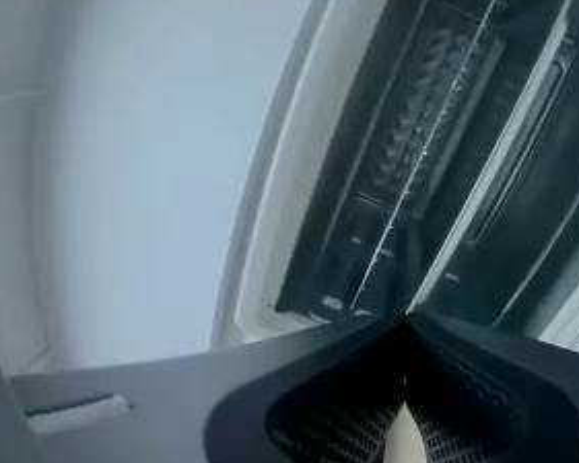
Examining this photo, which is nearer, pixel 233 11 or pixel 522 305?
pixel 522 305

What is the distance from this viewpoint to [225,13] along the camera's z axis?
1142 millimetres

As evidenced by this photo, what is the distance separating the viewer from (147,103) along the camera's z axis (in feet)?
4.74

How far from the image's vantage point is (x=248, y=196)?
145.3 cm

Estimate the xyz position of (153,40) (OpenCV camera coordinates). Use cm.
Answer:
(-68.4, -82.1, 132.1)

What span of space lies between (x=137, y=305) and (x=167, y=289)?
0.35m

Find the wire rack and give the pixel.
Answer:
(441, 103)

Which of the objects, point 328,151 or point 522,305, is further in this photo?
point 522,305

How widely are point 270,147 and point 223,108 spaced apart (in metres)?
0.26

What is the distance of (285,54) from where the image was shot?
1106mm

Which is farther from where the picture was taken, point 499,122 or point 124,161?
point 124,161

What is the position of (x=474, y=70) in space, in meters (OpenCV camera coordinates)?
(0.220, -0.199, 0.303)

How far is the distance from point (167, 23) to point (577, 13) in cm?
156.8

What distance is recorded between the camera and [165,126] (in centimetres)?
144.1

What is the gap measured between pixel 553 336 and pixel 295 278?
20.9cm

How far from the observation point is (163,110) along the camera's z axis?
1416 millimetres

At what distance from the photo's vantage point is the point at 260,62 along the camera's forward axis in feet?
3.79

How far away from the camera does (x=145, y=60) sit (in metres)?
1.37
